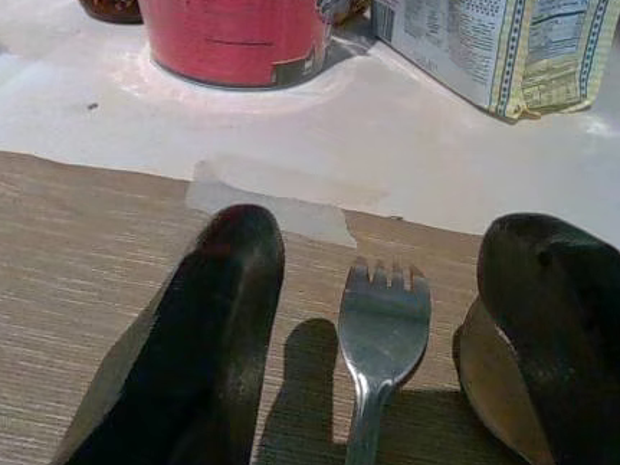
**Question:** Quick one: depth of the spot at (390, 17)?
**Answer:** As far as I can tell, the spot at (390, 17) is 0.345 m from the camera.

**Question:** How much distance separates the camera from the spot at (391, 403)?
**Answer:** From the lens, the spot at (391, 403) is about 0.159 m away.

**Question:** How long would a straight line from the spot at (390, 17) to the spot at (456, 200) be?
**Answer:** The spot at (390, 17) and the spot at (456, 200) sit about 0.160 m from each other.

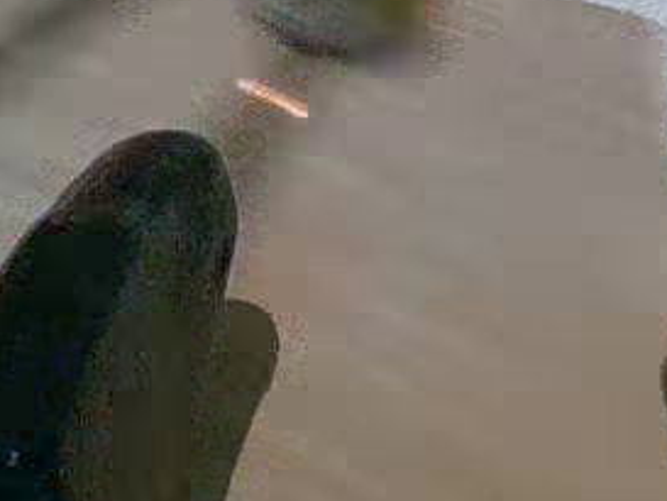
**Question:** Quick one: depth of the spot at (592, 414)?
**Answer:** As far as I can tell, the spot at (592, 414) is 0.120 m from the camera.

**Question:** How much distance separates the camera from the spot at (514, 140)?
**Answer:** From the lens, the spot at (514, 140) is about 0.177 m away.

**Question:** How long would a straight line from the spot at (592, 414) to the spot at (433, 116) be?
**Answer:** The spot at (592, 414) and the spot at (433, 116) sit about 0.076 m from each other.

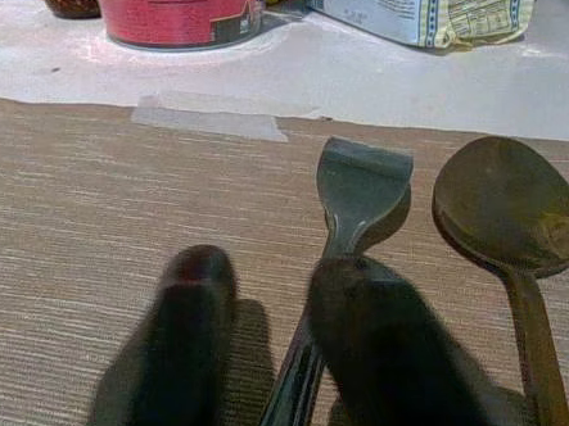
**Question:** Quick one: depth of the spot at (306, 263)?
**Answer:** As far as I can tell, the spot at (306, 263) is 0.139 m from the camera.

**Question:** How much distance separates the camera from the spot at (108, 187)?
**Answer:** From the lens, the spot at (108, 187) is about 0.169 m away.

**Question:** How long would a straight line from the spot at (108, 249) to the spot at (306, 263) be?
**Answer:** The spot at (108, 249) and the spot at (306, 263) sit about 0.055 m from each other.

